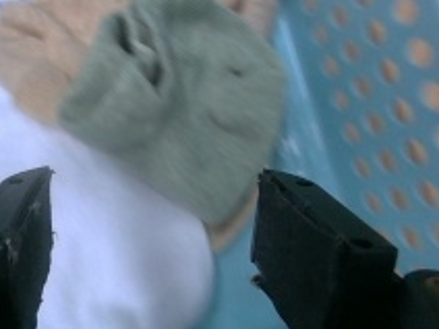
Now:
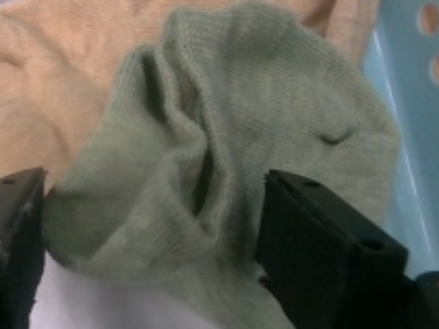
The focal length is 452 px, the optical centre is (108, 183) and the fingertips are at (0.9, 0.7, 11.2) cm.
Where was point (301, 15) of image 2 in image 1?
[228, 2]
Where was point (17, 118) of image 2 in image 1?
[41, 68]
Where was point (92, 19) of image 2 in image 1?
[89, 7]
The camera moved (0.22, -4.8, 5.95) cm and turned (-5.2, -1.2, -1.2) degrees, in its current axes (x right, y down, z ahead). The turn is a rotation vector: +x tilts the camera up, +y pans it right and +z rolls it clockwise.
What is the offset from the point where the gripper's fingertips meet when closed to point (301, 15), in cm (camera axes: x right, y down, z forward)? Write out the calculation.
Same point in image 1: (228, 2)
Lens distortion: small
Corrected for the turn = (228, 2) rotated by (5.2, 1.2, 1.2) degrees = (248, -46)
Shift in y = -46 - 15 = -61 px
Pixels from centre = -46 - 183 = -229 px
Depth = (focal length × move down - pixels from centre × move ahead) / shift = (452 × (-4.8) - (-229) × 5.95) / (-61) = (-2169.6 - (-1362.55)) / (-61) = -807.05 / (-61) = 13.2 cm
Right of the camera = (x - centre x) × depth / focal length = (301 - 108) × 13.2 / 452 = 5.6 cm
Down from the camera = (y - centre y) × depth / focal length = (15 - 183) × 13.2 / 452 = -4.9 cm
From the fingertips = (right, down, depth) - fingertips = (5.6, -4.9, 13.2) - (0.9, 0.7, 11.2) = (4.7, -5.6, 2.0) cm
Would the fingertips close on that exact spot? no
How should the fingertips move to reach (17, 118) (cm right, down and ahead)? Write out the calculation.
Same point in image 1: (41, 68)
Lens distortion: small
Corrected for the turn = (41, 68) rotated by (5.2, 1.2, 1.2) degrees = (52, 22)
Shift in y = 22 - 118 = -96 px
Pixels from centre = 22 - 183 = -161 px
Depth = (focal length × move down - pixels from centre × move ahead) / shift = (452 × (-4.8) - (-161) × 5.95) / (-96) = (-2169.6 - (-957.95)) / (-96) = -1211.65 / (-96) = 12.6 cm
Right of the camera = (x - centre x) × depth / focal length = (17 - 108) × 12.6 / 452 = -2.5 cm
Down from the camera = (y - centre y) × depth / focal length = (118 - 183) × 12.6 / 452 = -1.8 cm
From the fingertips = (right, down, depth) - fingertips = (-2.5, -1.8, 12.6) - (0.9, 0.7, 11.2) = (-3.4, -2.5, 1.4) cm
Would the fingertips close on that exact spot? no
